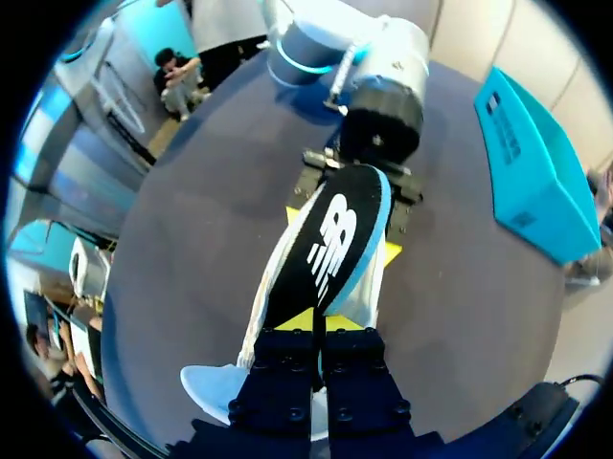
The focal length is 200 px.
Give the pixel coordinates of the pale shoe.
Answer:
[217,387]

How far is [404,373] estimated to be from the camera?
0.186 metres

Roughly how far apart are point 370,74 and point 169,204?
34.9 centimetres

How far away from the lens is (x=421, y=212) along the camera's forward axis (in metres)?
0.244

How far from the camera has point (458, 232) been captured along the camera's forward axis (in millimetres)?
233

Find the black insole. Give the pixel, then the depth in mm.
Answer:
(330, 249), 117 mm

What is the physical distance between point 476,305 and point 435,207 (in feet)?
0.496

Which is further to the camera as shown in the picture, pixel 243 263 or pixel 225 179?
pixel 225 179

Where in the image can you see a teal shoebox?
(532, 163)

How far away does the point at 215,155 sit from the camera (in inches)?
11.34

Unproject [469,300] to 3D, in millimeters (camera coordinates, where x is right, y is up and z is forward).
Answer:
(201, -88, 205)

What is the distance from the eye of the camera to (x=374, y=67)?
162 mm

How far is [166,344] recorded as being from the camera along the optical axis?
20.2 cm

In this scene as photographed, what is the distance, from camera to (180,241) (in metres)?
0.247

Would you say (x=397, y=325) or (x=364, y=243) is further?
(x=397, y=325)

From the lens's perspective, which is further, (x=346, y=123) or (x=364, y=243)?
(x=346, y=123)

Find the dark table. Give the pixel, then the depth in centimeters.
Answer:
(173, 239), 24.8 centimeters

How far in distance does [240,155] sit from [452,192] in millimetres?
331

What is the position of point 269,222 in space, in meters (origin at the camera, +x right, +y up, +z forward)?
(-0.063, 0.016, 0.248)

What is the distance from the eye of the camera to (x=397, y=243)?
19.1 cm

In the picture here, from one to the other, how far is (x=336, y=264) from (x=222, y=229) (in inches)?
7.79
